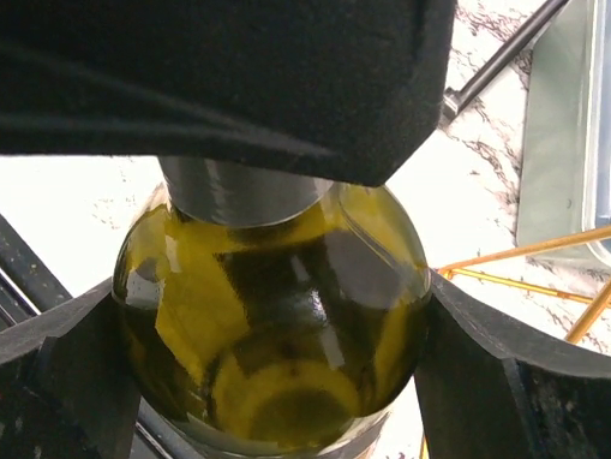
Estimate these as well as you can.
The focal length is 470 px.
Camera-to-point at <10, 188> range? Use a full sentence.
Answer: Measured from the camera, the point at <10, 188> is 343 mm away.
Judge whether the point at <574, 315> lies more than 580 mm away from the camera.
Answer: no
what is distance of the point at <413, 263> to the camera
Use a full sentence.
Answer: In camera coordinates, the point at <413, 263> has a depth of 109 mm.
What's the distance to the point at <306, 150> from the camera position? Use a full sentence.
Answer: Measured from the camera, the point at <306, 150> is 47 mm away.
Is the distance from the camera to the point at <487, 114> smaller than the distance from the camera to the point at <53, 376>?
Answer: no
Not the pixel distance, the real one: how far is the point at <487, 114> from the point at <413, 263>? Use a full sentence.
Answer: Measured in 3D, the distance from the point at <487, 114> to the point at <413, 263> is 316 mm.
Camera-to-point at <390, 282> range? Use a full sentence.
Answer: From the viewpoint of this photo, the point at <390, 282> is 102 mm away.
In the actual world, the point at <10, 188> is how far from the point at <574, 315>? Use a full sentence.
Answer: The distance separating the point at <10, 188> and the point at <574, 315> is roughly 438 mm.
